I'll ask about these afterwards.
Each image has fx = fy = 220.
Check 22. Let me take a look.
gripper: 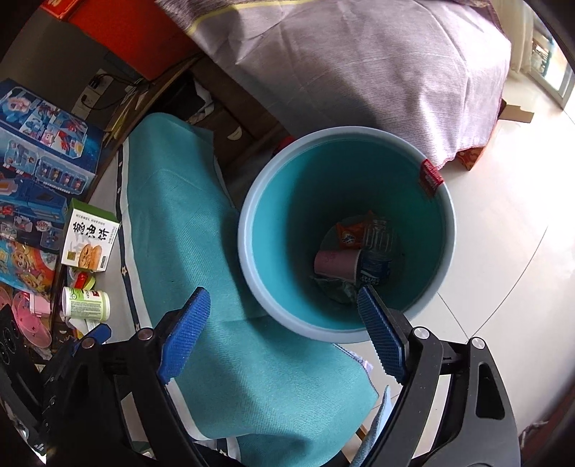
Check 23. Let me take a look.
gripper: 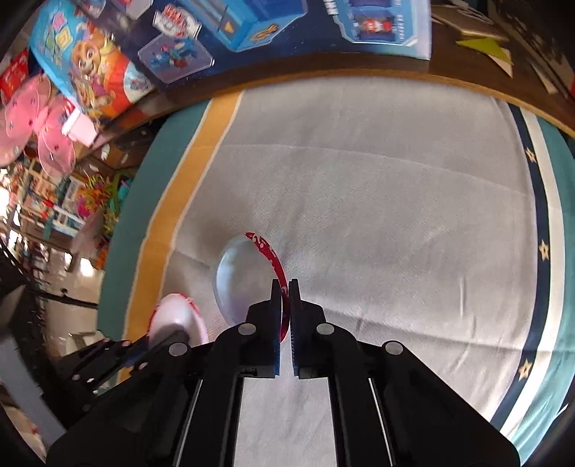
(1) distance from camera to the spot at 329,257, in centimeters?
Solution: Maybe 14.1 centimetres.
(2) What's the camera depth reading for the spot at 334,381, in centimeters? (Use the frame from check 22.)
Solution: Depth: 21.6 centimetres.
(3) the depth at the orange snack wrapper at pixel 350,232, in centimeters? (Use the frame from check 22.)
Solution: The camera is 41.1 centimetres from the orange snack wrapper at pixel 350,232.
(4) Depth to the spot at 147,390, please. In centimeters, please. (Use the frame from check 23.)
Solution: 4.8 centimetres.
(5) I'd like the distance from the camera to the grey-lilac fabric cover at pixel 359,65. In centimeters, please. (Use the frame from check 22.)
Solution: Approximately 20.3 centimetres.
